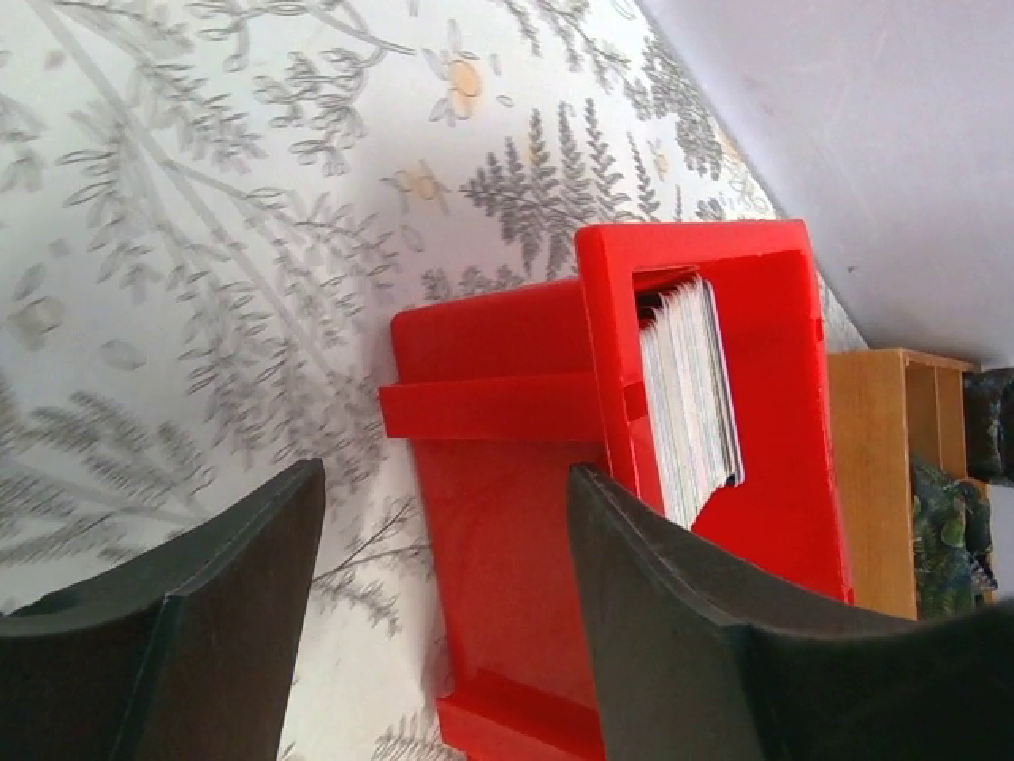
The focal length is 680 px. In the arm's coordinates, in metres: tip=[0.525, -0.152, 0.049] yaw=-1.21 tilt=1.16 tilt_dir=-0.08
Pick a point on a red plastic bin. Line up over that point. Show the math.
Red plastic bin: pixel (515, 395)
Spot straight below the gripper: (337, 471)
Gap right in the image ≈ 0.013 m
Gap up in the image ≈ 0.018 m
Image right, in the arm's axes = (cos(yaw), sin(yaw)) = (cos(-1.21), sin(-1.21)) = (0.353, -0.936)
Image up, in the arm's axes = (-sin(yaw), cos(yaw)) = (0.936, 0.353)
Move = gap right × image right + gap up × image up = 0.013 × (0.353, -0.936) + 0.018 × (0.936, 0.353) = (0.021, -0.006) m
New position = tip + move = (0.525, -0.152) + (0.021, -0.006) = (0.546, -0.158) m
Length of the move = √(0.021² + (-0.006)²) = 0.022 m
Lined up before moving (within 0.02 m)? 0.022 ≥ 0.02, so no
